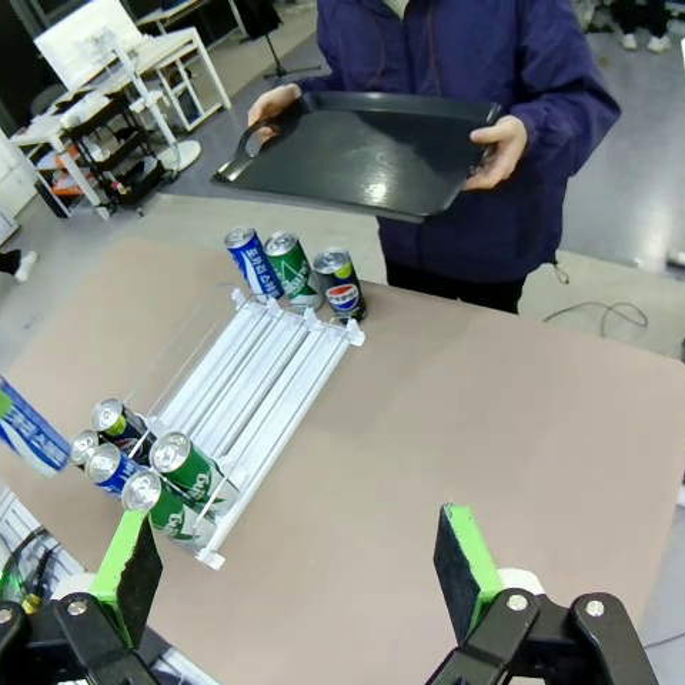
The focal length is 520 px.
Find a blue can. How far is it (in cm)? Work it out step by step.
Location: (244, 246)
Endpoints: (235, 229), (269, 296)
Size in pixels = √((269 − 235)² + (296 − 229)²) = 75 px
Real size ≈ 12.0 cm
Depth = focal length × real size ÷ size in pixels = 520 × 12.0 ÷ 75 = 83.2 cm
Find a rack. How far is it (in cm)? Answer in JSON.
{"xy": [254, 363], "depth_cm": 77.4}
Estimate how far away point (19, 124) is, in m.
3.369
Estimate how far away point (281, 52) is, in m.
3.962
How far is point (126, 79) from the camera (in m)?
2.639
